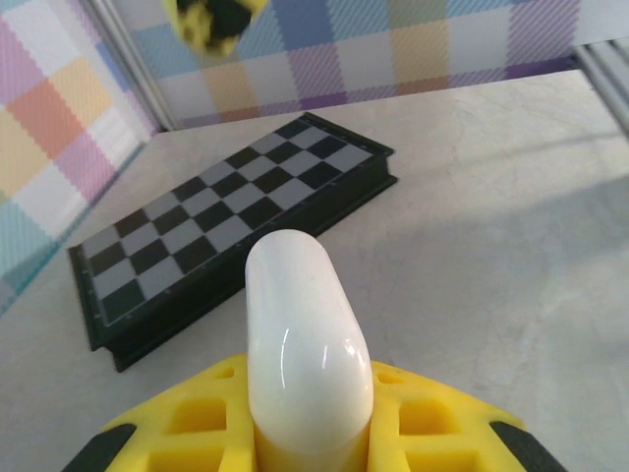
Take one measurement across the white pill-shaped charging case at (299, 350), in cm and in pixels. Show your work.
Actual span ≈ 2.1 cm
Opposite edges: (247, 352), (366, 349)
Span in pixels = sqrt((366 - 247)^2 + (352 - 349)^2) = 119 px
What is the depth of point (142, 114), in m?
0.77
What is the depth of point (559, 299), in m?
0.30
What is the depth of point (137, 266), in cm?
39.8
